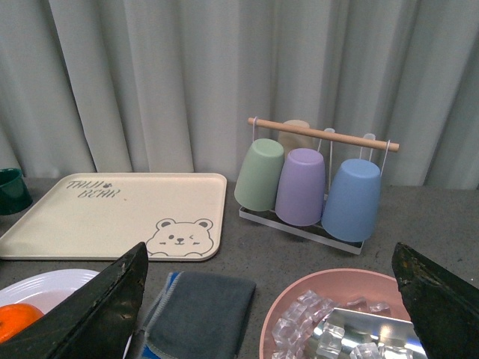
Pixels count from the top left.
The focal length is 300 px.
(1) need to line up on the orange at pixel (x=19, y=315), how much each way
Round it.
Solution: Left: 10 inches; down: 9 inches.
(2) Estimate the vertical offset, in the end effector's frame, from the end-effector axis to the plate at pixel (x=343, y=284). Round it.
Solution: Down: 8 inches.
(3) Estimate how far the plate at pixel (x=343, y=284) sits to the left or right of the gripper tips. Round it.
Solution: Right: 4 inches.
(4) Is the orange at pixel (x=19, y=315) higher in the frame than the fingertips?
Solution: No.
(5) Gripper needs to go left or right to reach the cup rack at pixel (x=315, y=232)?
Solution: Right.
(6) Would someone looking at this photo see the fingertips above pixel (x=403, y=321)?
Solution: Yes.
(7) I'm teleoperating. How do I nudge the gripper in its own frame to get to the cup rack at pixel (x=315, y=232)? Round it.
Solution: Right: 5 inches; down: 10 inches; forward: 13 inches.
